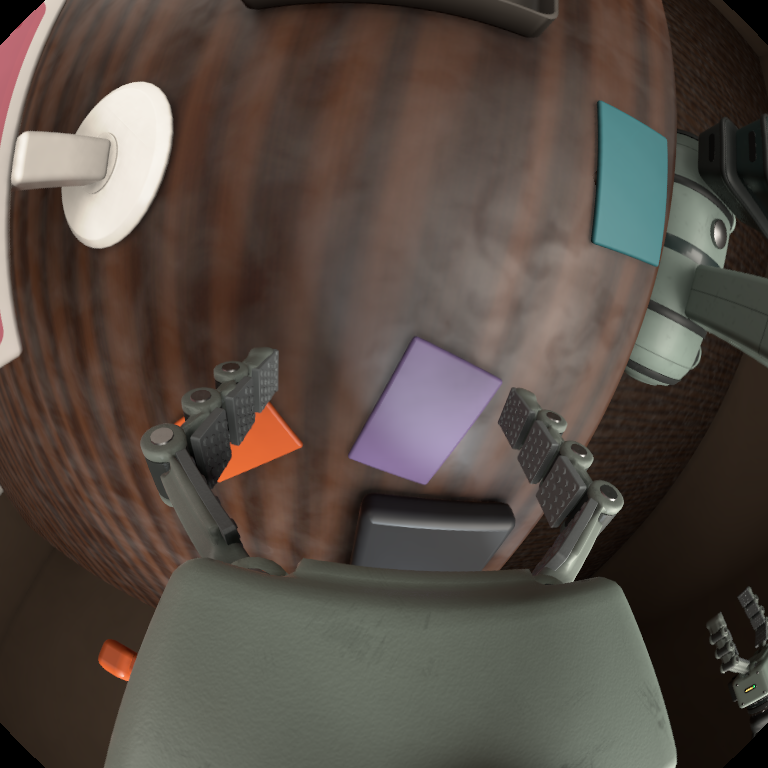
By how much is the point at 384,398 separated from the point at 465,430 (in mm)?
60

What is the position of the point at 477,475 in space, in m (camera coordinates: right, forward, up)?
(0.073, 0.226, -0.071)

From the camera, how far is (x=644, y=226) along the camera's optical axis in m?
0.13

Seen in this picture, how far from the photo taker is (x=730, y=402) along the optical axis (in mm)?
1026

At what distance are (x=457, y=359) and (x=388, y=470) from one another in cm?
9.5

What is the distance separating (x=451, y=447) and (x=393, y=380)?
0.07 meters

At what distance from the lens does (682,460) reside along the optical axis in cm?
129.9

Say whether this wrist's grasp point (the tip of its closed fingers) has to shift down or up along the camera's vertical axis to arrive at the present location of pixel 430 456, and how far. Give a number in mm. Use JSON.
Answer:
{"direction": "down", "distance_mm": 49}

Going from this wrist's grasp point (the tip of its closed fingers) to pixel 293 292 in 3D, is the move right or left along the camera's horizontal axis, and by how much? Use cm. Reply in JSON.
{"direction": "left", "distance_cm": 5.7}

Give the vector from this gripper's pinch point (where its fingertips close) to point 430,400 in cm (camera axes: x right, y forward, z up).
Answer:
(2.3, 4.0, -0.8)

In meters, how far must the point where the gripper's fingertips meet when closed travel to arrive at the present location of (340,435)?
0.08

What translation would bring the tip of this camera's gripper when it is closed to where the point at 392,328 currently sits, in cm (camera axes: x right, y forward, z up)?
(-0.1, 2.4, 3.4)

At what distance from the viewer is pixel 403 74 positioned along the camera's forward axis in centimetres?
10.5

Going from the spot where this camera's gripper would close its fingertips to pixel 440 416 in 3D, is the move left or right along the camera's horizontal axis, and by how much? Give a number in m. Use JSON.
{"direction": "right", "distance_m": 0.031}

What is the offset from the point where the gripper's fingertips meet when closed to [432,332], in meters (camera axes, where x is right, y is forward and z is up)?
(0.022, 0.025, 0.032)

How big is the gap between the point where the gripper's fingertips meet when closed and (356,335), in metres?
0.04

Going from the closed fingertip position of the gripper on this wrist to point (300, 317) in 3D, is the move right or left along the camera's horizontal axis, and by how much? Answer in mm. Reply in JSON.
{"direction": "left", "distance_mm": 54}

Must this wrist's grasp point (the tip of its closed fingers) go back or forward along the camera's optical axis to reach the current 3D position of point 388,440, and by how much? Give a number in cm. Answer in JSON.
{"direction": "forward", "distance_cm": 5.5}

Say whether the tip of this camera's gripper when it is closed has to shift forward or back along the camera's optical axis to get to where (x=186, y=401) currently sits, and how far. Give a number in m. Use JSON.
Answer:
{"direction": "back", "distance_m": 0.060}

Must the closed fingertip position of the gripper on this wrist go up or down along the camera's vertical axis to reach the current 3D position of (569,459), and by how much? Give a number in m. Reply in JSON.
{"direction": "down", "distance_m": 0.027}
